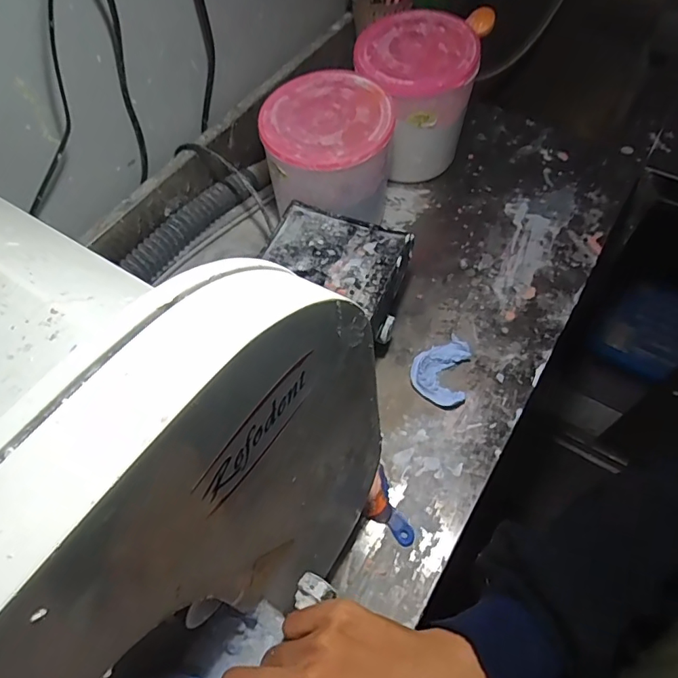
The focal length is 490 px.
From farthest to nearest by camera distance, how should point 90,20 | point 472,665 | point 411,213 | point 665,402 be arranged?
point 665,402 > point 411,213 > point 90,20 > point 472,665

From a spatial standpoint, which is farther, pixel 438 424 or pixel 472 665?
pixel 438 424

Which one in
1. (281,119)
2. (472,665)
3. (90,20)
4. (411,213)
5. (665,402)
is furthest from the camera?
(665,402)

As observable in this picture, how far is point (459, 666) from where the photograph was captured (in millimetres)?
256

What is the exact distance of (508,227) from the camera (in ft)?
2.24

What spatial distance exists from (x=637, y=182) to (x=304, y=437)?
0.73 metres

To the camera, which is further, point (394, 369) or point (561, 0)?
point (561, 0)

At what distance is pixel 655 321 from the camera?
1.22 meters

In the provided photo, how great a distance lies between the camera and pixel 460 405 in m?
0.54

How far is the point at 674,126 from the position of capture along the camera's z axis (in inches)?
29.73

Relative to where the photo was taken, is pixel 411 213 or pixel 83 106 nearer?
pixel 83 106

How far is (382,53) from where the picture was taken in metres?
0.62

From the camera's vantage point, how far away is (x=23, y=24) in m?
0.43

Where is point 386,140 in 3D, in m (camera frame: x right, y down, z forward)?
(0.053, -0.225, 0.554)

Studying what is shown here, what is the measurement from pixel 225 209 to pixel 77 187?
0.613 ft

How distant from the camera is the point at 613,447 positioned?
1308 millimetres

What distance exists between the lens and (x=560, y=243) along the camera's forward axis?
2.164 feet

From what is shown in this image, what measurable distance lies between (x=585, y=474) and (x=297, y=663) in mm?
1326

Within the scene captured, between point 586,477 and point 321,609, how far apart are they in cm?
131.0

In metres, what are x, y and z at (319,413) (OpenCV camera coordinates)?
(-0.010, 0.039, 0.255)

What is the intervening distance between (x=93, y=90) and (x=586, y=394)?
1.33m

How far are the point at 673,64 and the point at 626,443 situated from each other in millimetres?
835

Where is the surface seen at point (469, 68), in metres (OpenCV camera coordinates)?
(0.162, -0.336, 0.606)
